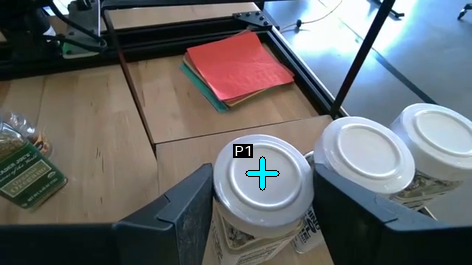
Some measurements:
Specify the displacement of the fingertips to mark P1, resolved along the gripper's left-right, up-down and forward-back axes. left 0.1 cm; up 0.4 cm; back 0.5 cm
